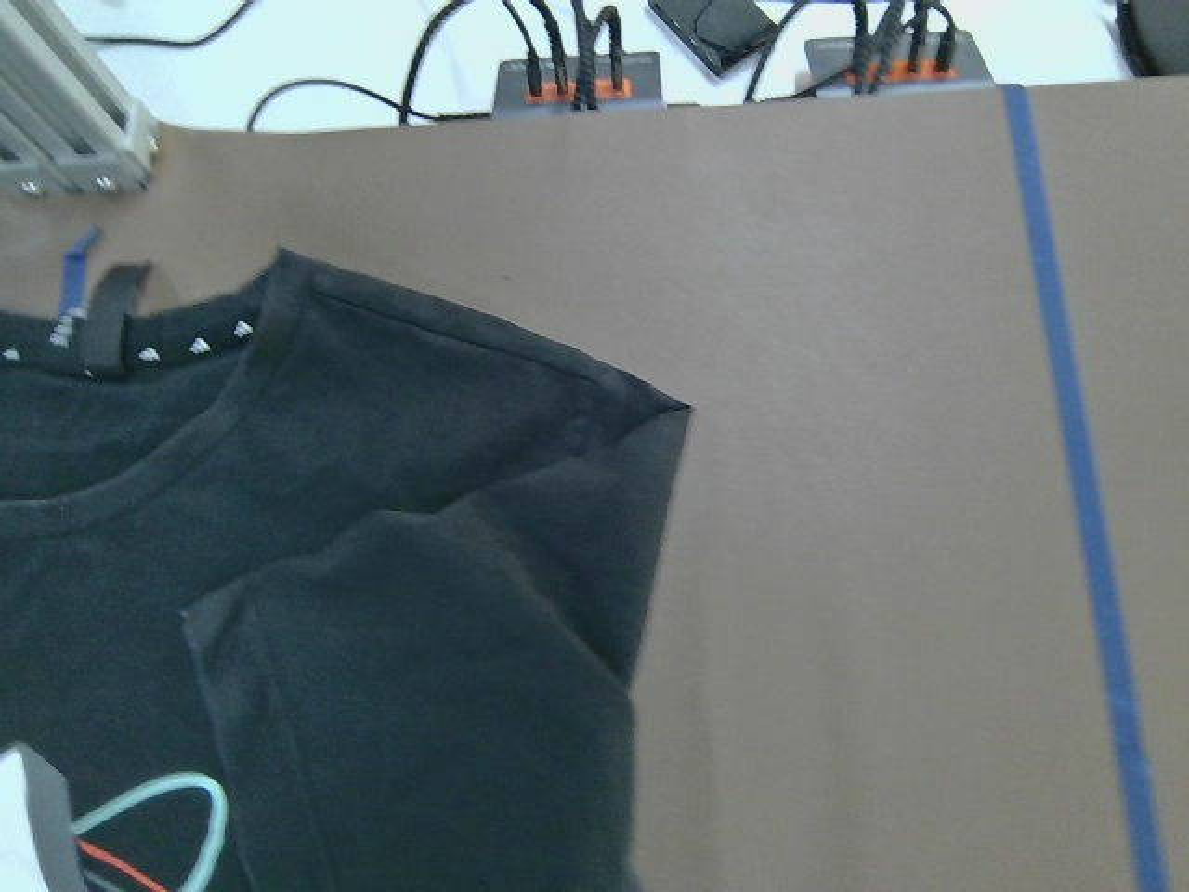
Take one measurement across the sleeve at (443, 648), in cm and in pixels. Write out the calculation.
Physical size ≈ 16.4 cm
Endpoints: (190, 648), (638, 648)
Size in pixels = 638 - 190 = 448 px
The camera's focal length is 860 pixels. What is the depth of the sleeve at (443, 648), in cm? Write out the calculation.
Distance = focal length × physical size / size in pixels = 860 × 16.4 / 448 = 31.5 cm
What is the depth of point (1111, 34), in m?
0.503
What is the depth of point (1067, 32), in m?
0.506
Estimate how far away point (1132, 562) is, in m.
0.304
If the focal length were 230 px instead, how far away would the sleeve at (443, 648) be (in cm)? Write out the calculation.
Distance = focal length × physical size / size in pixels = 230 × 16.4 / 448 = 8.4 cm
